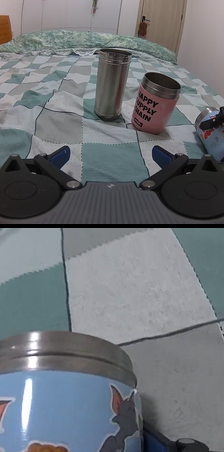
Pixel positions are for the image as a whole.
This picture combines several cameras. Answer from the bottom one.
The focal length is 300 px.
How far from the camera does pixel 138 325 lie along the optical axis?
204mm

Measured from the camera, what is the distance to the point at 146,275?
8.78 inches

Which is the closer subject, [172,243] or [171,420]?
[171,420]

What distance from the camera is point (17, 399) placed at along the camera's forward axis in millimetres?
93

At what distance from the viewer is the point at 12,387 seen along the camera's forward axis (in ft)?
0.31

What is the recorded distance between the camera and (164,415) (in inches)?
6.55

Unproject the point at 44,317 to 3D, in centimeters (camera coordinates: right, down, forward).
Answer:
(-5.5, -1.9, 23.6)

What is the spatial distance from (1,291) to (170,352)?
17.7cm

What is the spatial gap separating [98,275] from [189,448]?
0.18m

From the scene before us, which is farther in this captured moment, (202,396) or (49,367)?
(202,396)

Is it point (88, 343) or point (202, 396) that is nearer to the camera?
point (88, 343)

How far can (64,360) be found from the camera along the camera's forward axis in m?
0.10

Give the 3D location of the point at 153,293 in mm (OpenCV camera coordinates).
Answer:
(31, -34, 212)

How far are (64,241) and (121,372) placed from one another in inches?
8.07

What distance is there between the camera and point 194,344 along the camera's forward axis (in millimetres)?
182

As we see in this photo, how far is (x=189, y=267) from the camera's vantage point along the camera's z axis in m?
0.21

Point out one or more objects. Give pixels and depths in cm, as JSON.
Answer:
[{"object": "light blue cup", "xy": [54, 426], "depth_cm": 8.9}]

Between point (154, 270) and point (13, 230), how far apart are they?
19.4 cm
